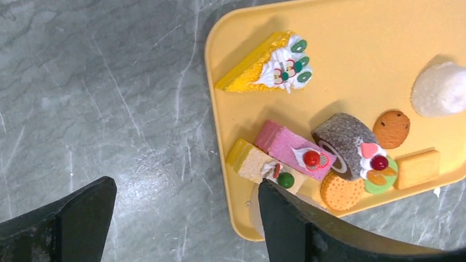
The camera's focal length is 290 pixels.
### Compared with the white round pastry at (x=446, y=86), does the pink cake have more room between it and the photo's bottom edge?
(A) yes
(B) no
(B)

### If the photo is rotated 90 degrees clockwise, which ends up farther right: the pink cake or the white round pastry?
(A) the pink cake
(B) the white round pastry
(B)

### If the image centre were the origin and the x-axis pointed right, would the yellow tray at (x=381, y=31)'s x value be positive or negative?
(A) positive
(B) negative
(A)

### Printed on a clear overhead transparency and flipped over, which side of the white round pastry would the pink cake show up on, right or left?
(A) left
(B) right
(B)

### Is it accurate to tell a viewer of this photo that the white round pastry sits on the right side of the pink cake?
(A) yes
(B) no
(A)

